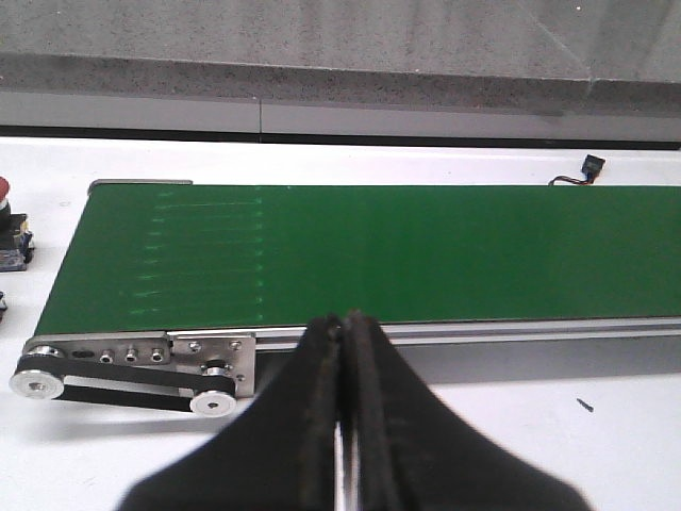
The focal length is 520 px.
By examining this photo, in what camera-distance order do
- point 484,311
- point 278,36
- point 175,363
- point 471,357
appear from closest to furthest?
point 175,363 < point 484,311 < point 471,357 < point 278,36

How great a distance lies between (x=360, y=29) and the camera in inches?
25.39

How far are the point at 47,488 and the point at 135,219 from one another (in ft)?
0.589

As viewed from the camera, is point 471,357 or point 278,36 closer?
point 471,357

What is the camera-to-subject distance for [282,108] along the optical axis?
1.940ft

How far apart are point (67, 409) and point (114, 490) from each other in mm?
68

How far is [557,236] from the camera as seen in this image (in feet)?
1.358

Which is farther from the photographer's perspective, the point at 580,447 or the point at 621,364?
the point at 621,364

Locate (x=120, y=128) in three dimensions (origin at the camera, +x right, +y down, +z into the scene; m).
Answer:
(-0.247, -0.116, 0.588)

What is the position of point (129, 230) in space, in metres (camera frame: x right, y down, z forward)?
(-0.154, -0.001, 0.380)

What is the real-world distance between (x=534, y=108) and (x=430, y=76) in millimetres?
137

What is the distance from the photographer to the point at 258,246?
0.378m

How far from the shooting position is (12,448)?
0.323 m

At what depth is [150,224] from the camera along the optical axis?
0.386m

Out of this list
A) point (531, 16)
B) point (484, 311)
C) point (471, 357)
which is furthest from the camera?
point (531, 16)

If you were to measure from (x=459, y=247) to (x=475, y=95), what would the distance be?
0.262 meters

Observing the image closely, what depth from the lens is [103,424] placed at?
341 millimetres

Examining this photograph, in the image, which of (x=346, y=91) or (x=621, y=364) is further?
(x=346, y=91)

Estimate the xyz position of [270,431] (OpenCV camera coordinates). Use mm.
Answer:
(-10, 27, 71)

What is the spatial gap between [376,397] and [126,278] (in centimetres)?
30.2

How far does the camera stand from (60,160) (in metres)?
0.545

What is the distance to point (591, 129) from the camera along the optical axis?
655mm

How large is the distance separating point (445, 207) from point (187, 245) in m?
0.207
